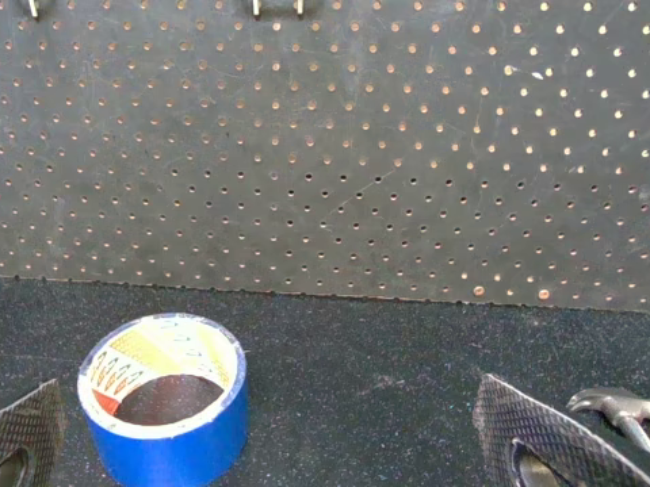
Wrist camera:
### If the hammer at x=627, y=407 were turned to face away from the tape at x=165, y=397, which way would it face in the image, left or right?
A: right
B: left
A

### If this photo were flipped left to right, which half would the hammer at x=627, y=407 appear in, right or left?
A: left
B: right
A

